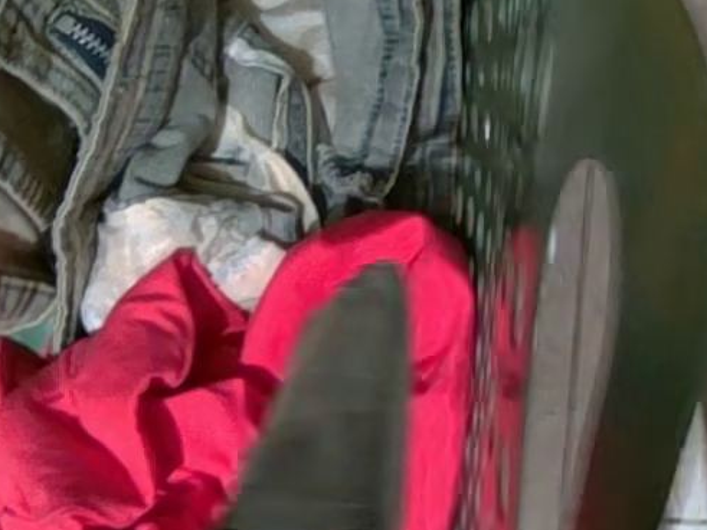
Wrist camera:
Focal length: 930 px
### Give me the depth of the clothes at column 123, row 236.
35 cm

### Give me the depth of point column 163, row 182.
36 cm

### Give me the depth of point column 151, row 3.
32 cm

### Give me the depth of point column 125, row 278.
36 cm

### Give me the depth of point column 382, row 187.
36 cm

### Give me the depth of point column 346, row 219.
36 cm

